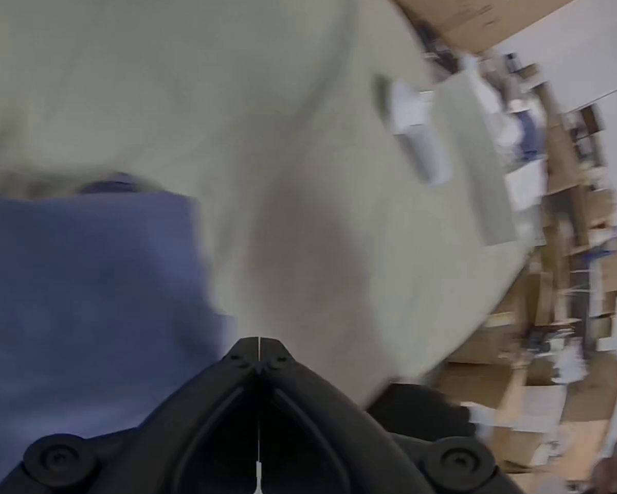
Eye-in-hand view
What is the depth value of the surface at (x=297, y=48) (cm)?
It's 21.8 cm away.
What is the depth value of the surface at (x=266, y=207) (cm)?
17.9 cm.
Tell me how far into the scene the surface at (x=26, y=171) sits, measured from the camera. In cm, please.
Approximately 9.1 cm.
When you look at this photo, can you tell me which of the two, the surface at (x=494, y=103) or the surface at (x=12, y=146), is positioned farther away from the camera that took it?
My answer is the surface at (x=494, y=103).
